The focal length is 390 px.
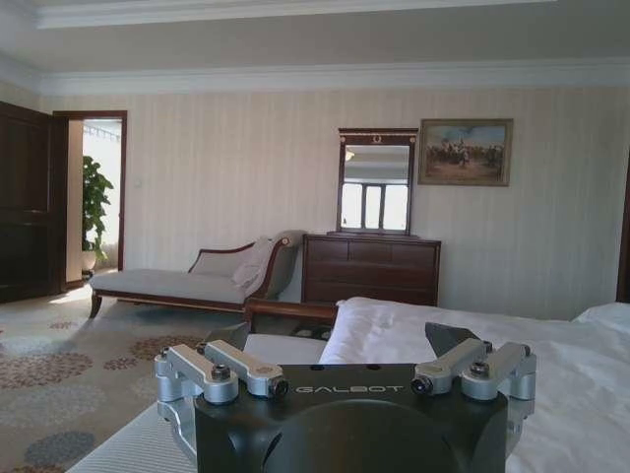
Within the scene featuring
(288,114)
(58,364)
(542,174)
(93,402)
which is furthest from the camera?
(288,114)

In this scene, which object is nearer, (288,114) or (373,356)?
(373,356)

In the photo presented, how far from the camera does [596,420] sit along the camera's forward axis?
76.1 centimetres

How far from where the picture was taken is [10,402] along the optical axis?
6.412 ft

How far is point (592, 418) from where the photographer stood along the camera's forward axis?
770 mm

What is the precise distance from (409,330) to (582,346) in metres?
0.53

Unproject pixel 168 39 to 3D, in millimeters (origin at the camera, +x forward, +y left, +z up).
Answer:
(3278, 1265, 1721)

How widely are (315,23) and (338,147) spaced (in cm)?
116.3

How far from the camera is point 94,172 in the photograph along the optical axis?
483.5cm

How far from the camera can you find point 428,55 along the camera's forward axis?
339.9cm

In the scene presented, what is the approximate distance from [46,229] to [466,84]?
15.224 ft

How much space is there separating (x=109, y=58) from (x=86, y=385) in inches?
121.79

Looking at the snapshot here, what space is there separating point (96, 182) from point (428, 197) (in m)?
3.98

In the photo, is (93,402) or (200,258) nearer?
(93,402)

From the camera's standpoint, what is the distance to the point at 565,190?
3.44 meters

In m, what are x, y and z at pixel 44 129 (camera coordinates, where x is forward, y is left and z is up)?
(4.201, 2.979, 1.230)

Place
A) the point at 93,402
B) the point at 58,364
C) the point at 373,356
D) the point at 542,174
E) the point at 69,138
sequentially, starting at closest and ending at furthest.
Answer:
the point at 373,356
the point at 93,402
the point at 58,364
the point at 542,174
the point at 69,138

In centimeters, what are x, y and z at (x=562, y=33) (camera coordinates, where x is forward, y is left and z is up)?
(295.6, -188.1, 159.7)

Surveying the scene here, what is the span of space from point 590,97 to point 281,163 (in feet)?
9.34

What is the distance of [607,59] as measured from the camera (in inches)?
131.15

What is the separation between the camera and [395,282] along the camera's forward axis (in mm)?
3267

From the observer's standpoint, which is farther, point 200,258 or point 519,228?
point 200,258

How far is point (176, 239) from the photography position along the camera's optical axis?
13.553ft
